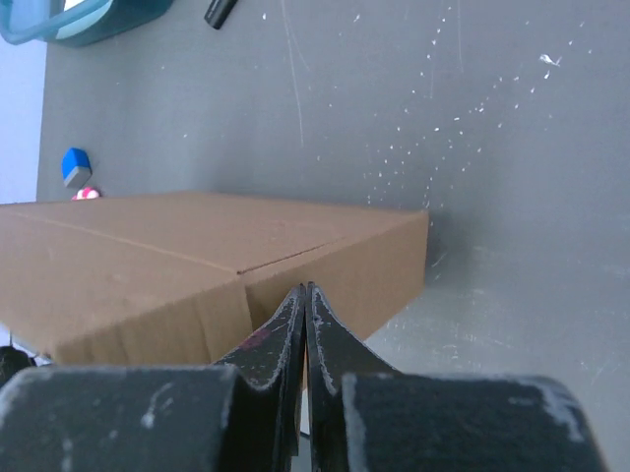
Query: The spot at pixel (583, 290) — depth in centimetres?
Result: About 23.8 cm.
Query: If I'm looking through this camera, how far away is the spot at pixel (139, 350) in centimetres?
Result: About 10.9 cm.
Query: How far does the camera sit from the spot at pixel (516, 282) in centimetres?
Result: About 25.9 cm.
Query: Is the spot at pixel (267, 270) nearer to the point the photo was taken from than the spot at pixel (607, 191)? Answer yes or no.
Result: Yes.
